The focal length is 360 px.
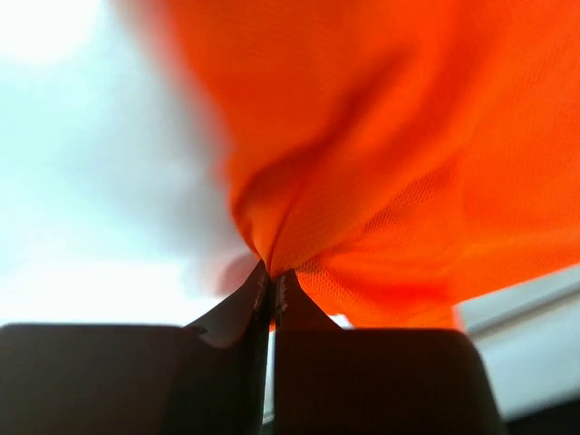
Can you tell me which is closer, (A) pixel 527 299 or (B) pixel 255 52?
(B) pixel 255 52

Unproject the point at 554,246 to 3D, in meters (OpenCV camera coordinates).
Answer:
(0.140, 0.014, 0.186)

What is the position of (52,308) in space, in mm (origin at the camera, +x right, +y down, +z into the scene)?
(-109, 40, 161)

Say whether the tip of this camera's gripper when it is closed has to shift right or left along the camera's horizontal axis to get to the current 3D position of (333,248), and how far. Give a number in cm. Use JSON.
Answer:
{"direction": "right", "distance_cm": 2.4}

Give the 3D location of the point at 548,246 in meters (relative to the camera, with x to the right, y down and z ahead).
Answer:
(0.136, 0.013, 0.185)

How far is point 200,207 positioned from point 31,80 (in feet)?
0.21

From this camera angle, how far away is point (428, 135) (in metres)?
0.13

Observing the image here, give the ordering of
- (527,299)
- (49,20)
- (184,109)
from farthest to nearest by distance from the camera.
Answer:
(527,299)
(184,109)
(49,20)

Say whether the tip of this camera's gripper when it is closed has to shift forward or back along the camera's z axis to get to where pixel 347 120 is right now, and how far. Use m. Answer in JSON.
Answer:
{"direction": "back", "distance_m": 0.029}

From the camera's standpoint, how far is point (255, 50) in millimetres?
98

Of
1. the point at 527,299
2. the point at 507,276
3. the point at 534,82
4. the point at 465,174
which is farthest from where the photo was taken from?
the point at 527,299

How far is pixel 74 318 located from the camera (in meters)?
0.17

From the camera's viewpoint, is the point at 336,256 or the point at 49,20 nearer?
the point at 49,20

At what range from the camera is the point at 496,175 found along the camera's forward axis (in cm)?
15.3

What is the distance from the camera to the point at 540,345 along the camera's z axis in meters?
0.36

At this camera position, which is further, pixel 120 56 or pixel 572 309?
pixel 572 309

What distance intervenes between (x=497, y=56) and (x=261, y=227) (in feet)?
0.33

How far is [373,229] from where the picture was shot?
0.15 metres

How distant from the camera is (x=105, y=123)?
4.07 inches

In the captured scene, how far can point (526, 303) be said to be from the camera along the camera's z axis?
281 mm

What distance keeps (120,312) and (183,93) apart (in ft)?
0.40

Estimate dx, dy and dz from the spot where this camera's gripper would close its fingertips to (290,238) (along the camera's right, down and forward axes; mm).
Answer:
(6, -10, -8)

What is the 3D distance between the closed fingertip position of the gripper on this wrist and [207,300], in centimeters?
5.5

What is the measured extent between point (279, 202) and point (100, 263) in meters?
0.08

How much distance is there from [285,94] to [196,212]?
57mm

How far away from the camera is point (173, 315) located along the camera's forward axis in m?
0.19

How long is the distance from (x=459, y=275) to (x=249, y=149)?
136 millimetres
